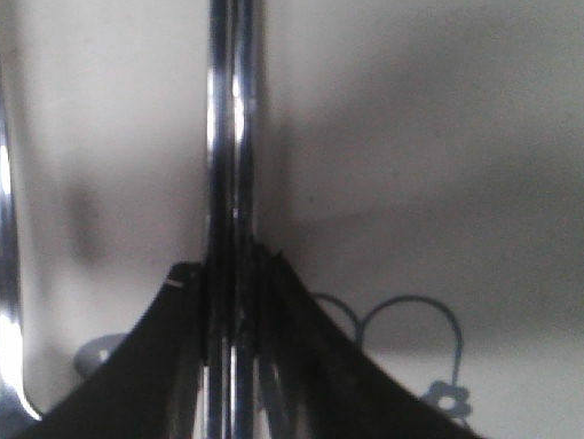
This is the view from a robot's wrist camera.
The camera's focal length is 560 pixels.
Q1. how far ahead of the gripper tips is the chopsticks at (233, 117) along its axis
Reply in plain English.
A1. Looks like 1.3 cm.

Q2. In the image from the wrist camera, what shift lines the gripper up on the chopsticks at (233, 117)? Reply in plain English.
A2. Roughly 0.1 cm to the left and 3.7 cm up.

